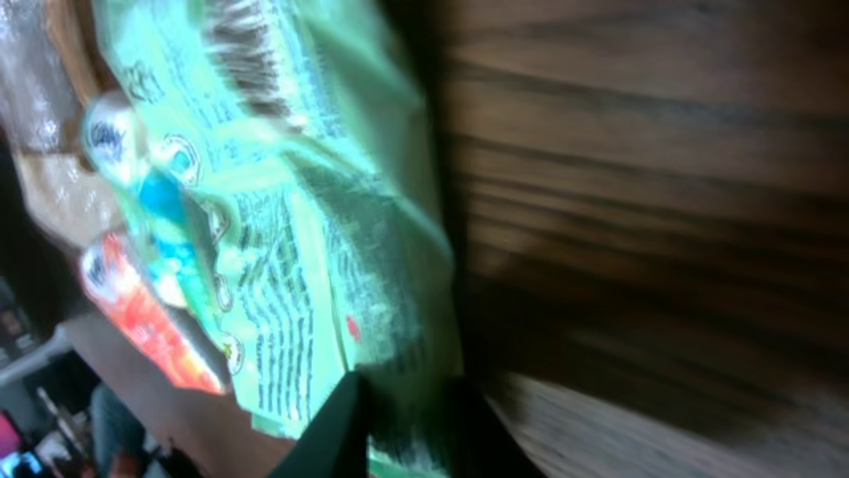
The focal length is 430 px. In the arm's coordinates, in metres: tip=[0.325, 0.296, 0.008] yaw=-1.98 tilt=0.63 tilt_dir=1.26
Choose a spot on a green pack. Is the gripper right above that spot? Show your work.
Green pack: pixel (284, 227)
Spot straight below the gripper: (419, 395)
Offset right in the image ≈ -0.031 m
Offset up in the image ≈ 0.034 m
Image right, in the arm's axes = (cos(yaw), sin(yaw)) = (cos(-1.98), sin(-1.98)) = (-0.398, -0.917)
Image up, in the arm's axes = (-sin(yaw), cos(yaw)) = (0.917, -0.398)
Move = offset right · image right + offset up · image up = -0.031 · (-0.398, -0.917) + 0.034 · (0.917, -0.398) = (0.044, 0.015) m
New position = tip + move = (0.325, 0.296) + (0.044, 0.015) = (0.369, 0.311) m
Distance to move = √(0.044² + 0.015²) = 0.046 m
Lined up (within 0.02 m)? 0.046 ≥ 0.02, so no
